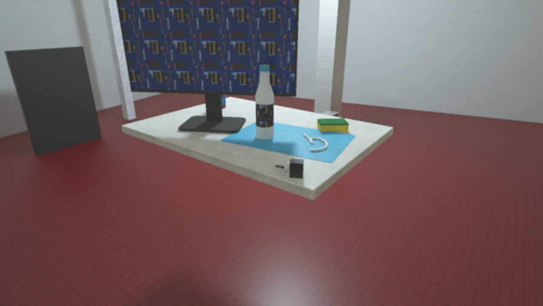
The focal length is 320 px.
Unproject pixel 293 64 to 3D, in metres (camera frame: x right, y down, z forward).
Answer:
(0.073, -0.295, 1.078)

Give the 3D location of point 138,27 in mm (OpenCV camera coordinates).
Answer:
(-449, -422, 1095)

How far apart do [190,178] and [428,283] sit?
1.597 meters

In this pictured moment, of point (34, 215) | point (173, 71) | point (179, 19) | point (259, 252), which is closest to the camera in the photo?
point (179, 19)

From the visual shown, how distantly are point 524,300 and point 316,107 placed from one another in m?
1.892

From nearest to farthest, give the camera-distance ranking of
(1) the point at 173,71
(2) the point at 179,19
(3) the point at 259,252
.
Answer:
(2) the point at 179,19 < (1) the point at 173,71 < (3) the point at 259,252

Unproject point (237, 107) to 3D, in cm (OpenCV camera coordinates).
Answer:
(-15.2, -20.0, 143.8)

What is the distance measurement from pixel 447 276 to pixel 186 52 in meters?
1.435

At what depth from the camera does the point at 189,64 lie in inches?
44.12

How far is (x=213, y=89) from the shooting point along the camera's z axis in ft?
3.756

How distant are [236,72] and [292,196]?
115.5 cm

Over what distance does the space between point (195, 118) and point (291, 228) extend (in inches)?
33.83

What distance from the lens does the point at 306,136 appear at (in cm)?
107.1

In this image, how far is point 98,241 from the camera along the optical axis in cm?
166.8

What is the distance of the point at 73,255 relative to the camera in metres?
1.566

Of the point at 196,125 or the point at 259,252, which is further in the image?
the point at 259,252

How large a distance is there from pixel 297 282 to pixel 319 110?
66.51 inches

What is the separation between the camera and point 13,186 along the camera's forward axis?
220.3 cm

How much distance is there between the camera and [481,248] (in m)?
1.623

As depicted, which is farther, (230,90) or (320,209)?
(320,209)

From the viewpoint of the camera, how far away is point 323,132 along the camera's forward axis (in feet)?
3.692

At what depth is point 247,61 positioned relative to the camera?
1.093m
